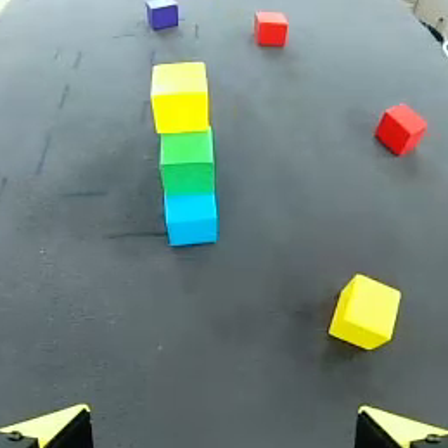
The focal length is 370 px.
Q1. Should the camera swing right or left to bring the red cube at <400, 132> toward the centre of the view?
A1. Right

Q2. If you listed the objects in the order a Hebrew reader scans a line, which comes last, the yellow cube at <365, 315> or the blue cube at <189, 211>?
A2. The blue cube

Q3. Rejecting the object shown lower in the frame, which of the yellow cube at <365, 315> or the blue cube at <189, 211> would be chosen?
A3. The blue cube

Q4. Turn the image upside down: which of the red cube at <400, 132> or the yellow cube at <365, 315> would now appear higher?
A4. The yellow cube

